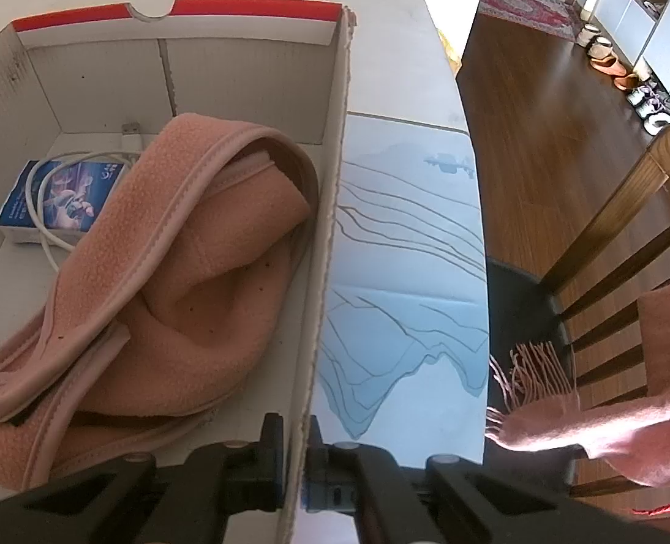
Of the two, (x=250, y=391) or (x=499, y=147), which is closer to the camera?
(x=250, y=391)

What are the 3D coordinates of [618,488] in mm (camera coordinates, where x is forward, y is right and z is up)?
(423, 349, -245)

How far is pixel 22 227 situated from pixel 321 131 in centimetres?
19.2

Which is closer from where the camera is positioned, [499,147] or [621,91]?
[499,147]

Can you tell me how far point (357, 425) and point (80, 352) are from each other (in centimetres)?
13.1

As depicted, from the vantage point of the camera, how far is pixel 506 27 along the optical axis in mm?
1970

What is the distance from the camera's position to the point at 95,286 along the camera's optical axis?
154 millimetres

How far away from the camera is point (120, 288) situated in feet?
0.49

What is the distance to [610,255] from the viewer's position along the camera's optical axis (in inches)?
50.19

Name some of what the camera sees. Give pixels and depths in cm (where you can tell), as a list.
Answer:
- white cable [38,222]
- pink fleece [168,292]: 17.1 cm

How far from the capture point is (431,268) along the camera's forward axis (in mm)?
259

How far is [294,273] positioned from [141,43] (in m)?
0.16

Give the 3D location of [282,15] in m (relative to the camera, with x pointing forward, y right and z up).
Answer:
(0.212, -0.024, 0.136)

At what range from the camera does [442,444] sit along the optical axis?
209 millimetres

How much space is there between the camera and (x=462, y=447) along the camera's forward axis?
209 millimetres

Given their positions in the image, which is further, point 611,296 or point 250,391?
point 611,296

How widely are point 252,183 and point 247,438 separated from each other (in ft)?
0.38

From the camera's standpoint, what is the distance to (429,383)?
8.83 inches
